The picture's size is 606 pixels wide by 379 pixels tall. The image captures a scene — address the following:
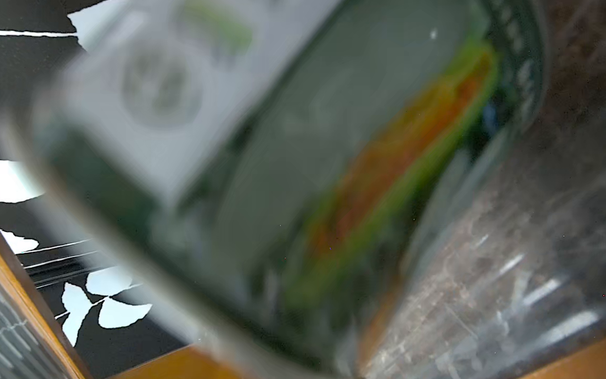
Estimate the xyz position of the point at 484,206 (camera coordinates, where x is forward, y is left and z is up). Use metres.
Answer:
(0.114, -0.062, -0.005)

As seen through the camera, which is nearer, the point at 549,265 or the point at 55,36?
the point at 549,265

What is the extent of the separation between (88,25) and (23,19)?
1.74 inches

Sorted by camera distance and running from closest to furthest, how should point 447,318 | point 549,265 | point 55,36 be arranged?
point 549,265 → point 447,318 → point 55,36

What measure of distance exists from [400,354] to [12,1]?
37.5cm

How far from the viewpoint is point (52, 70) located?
14.94 inches

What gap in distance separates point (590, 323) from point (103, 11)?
0.401 metres

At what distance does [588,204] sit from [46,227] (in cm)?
73.7

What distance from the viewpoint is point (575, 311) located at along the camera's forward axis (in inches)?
3.63

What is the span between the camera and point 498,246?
0.111 metres

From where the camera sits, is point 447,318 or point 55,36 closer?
point 447,318

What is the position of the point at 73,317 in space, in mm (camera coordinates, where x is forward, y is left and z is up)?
(728, 425, -226)

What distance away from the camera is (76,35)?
0.354 metres

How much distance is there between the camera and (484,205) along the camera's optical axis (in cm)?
11.4

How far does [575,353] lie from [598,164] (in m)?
0.053

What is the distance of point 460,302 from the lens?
13.1 centimetres

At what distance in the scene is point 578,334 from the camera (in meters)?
0.092

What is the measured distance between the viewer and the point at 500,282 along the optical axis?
11.3 centimetres

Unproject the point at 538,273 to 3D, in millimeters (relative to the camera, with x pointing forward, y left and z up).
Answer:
(100, -73, -24)

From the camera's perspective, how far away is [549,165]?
0.092 metres

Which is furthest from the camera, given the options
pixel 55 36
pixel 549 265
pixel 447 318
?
pixel 55 36

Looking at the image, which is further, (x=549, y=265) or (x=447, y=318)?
(x=447, y=318)

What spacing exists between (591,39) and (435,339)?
119mm
